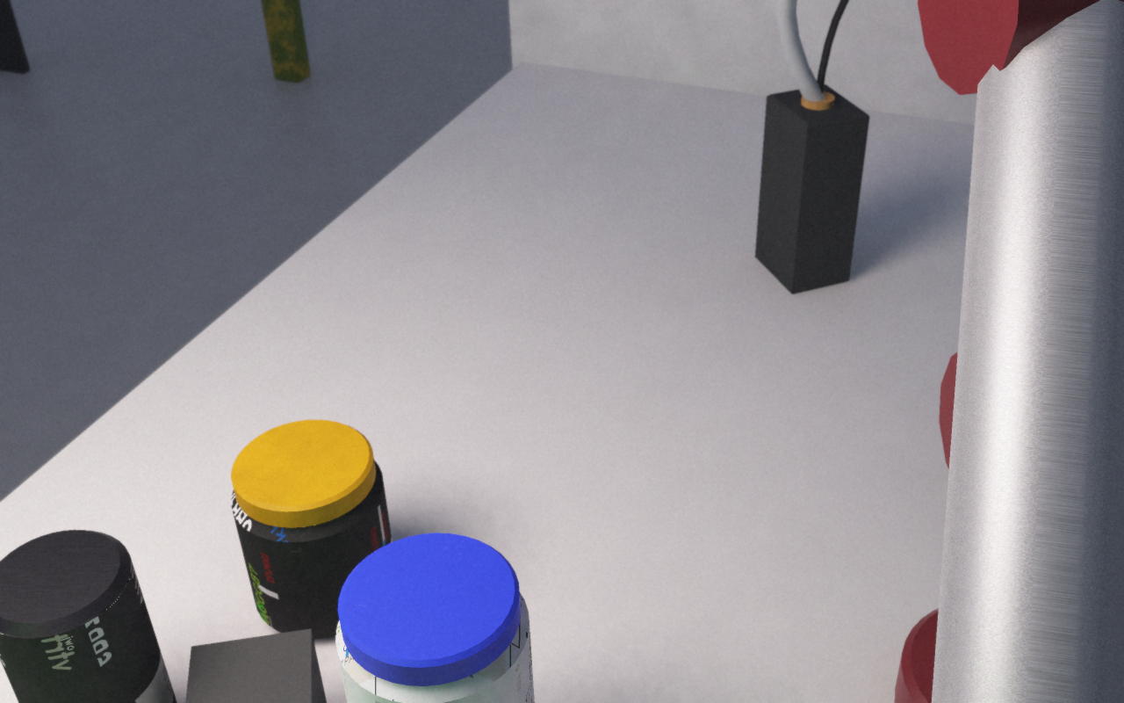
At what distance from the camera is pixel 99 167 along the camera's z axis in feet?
10.042

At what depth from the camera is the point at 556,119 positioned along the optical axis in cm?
122.6

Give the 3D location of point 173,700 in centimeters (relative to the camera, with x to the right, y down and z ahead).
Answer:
(-19.3, 17.4, 60.5)

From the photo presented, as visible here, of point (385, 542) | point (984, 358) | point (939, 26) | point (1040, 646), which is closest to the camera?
point (1040, 646)

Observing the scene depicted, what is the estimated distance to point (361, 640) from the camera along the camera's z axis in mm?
485

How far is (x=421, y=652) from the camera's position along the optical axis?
1.571 ft

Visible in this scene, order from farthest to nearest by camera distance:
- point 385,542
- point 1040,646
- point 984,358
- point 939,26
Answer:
point 385,542 → point 939,26 → point 984,358 → point 1040,646

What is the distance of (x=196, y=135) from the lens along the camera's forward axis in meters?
3.200

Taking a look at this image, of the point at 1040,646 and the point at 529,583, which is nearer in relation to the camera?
the point at 1040,646

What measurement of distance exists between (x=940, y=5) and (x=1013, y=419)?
0.181 m

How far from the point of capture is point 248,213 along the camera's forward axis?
2.836 m

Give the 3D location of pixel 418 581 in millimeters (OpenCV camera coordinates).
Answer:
(-60, 96, 511)

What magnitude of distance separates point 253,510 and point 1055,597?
39.4 centimetres

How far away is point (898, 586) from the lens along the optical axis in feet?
2.266

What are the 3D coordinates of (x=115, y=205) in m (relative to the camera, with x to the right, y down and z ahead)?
(-1.062, -0.348, 2.891)

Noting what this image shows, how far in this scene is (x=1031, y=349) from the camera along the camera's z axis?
1.340 ft

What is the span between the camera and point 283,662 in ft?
1.917

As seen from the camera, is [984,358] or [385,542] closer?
[984,358]

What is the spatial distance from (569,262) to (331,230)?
0.704 feet

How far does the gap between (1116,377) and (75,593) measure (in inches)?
16.99

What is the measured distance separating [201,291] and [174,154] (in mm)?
708

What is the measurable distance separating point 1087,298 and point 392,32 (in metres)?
3.582

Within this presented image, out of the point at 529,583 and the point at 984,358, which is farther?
the point at 529,583
